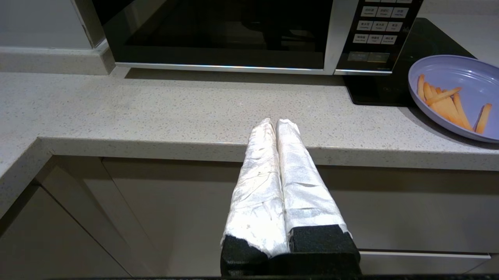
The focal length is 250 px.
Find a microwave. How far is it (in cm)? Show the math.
Location: (316, 37)
Edge pixels: (106, 37), (406, 37)
Size in pixels = 406 - 106 = 300 px
Physical size ≈ 47.9 cm
Depth = focal length · physical size / size in pixels = 250 · 47.9 / 300 = 39.9 cm
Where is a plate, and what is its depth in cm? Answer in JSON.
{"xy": [451, 71], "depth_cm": 46.4}
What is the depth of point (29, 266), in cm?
38.1
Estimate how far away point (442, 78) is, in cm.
45.6
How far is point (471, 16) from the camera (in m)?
0.743
